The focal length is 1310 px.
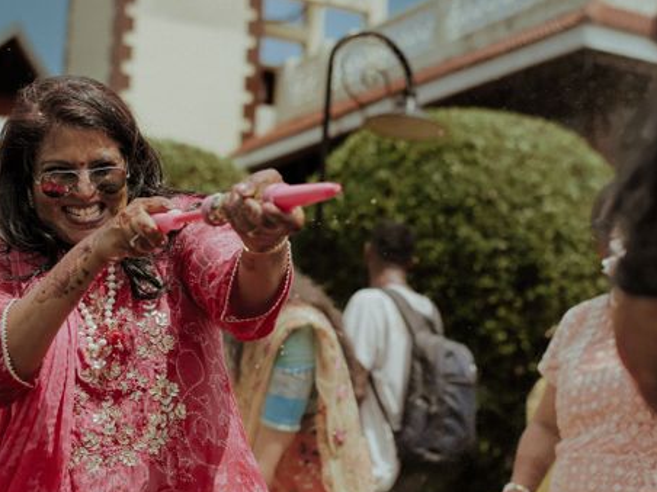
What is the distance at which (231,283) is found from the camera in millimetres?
2452

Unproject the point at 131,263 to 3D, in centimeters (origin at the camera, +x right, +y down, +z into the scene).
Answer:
(-39, 3, 262)

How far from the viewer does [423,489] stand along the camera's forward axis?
836 centimetres

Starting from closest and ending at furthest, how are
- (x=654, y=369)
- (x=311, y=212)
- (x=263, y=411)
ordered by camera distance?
1. (x=654, y=369)
2. (x=263, y=411)
3. (x=311, y=212)

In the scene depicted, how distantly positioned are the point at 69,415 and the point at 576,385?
148 centimetres

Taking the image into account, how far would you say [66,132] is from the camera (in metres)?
2.67

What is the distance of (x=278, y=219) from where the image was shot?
2.04m

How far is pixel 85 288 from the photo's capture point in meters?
2.36

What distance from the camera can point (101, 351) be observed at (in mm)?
2549

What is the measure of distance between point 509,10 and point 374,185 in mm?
2738

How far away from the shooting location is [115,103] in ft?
8.93

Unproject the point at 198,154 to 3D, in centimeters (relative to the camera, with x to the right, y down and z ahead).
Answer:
(-129, -91, 1306)

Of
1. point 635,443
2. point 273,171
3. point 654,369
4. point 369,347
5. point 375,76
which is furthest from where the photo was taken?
point 375,76

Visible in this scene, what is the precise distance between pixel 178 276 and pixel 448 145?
6993mm

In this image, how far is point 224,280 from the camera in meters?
2.47

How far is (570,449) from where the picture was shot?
343 centimetres

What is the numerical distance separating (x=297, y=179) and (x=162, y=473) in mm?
10474

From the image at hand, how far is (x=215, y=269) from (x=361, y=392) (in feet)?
10.0

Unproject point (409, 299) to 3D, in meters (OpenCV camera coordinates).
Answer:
(0.38, 0.26, 6.25)

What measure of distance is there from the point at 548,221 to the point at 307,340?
515 cm

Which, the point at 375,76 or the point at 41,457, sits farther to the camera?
the point at 375,76

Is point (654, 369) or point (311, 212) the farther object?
point (311, 212)

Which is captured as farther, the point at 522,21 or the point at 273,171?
the point at 522,21
